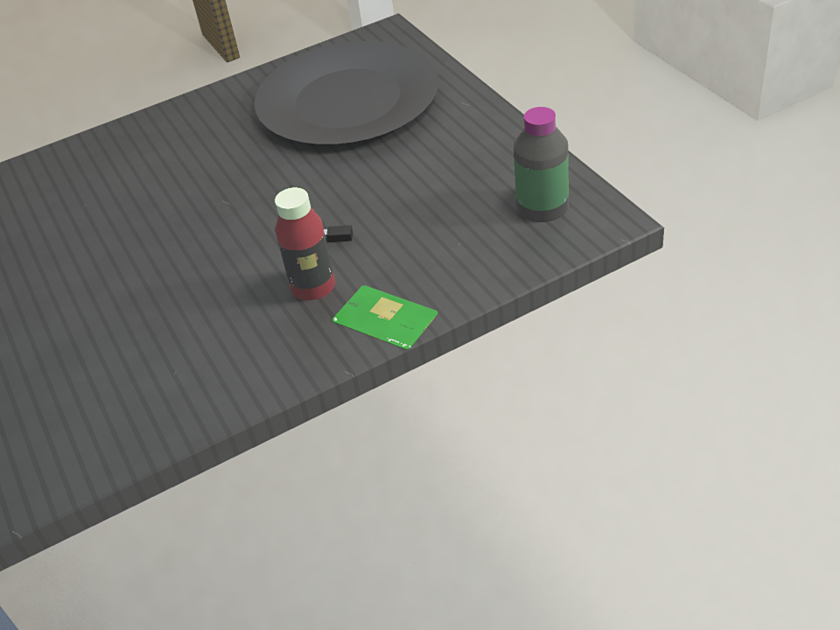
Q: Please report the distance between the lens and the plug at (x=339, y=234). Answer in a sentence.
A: The picture puts the plug at (x=339, y=234) at a depth of 104.0 centimetres.
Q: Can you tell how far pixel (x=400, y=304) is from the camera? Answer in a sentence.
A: Pixel (x=400, y=304) lies at roughly 97.1 centimetres from the camera.
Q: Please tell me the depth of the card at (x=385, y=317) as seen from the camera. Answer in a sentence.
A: The distance from the camera to the card at (x=385, y=317) comes out to 96.1 centimetres.
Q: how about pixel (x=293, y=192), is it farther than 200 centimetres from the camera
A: no
